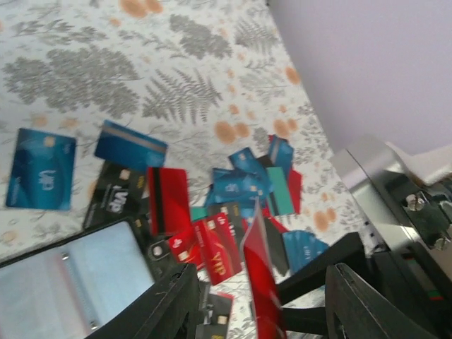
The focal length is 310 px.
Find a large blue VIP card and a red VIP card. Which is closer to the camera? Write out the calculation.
Large blue VIP card: at (39, 190), depth ≈ 30.4 cm
Red VIP card: at (219, 252), depth ≈ 41.0 cm
Depths: 30.4 < 41.0
Closer to the camera: large blue VIP card
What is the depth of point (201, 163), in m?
0.45
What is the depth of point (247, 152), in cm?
51.9
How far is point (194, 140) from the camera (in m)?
0.46
